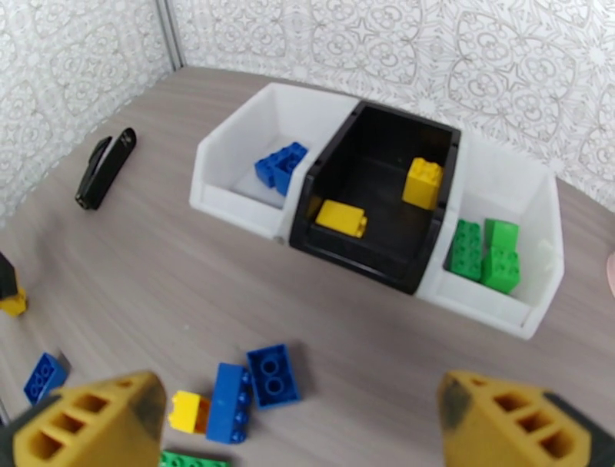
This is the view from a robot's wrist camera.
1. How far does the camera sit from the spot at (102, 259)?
Approx. 32.7 centimeters.
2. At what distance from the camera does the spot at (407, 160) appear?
Approx. 35.9 centimeters.
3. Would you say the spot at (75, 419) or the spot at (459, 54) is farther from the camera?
The spot at (459, 54).
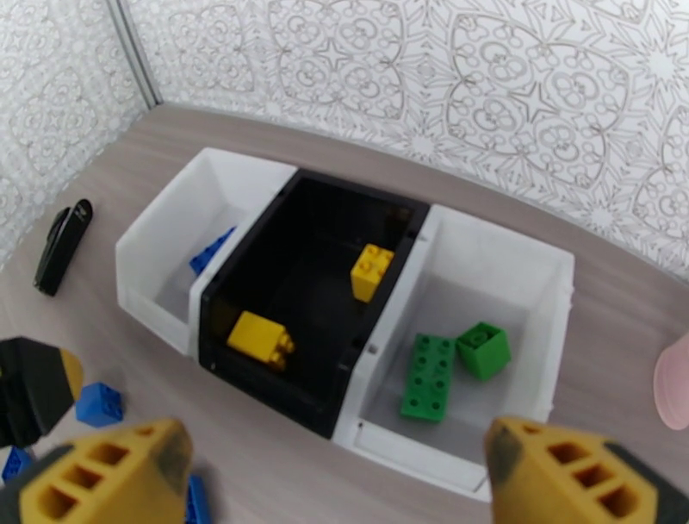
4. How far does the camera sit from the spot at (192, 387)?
Approx. 28.2 centimeters.
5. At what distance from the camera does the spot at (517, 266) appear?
Approx. 25.8 centimeters.
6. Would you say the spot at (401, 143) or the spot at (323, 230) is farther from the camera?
The spot at (401, 143).
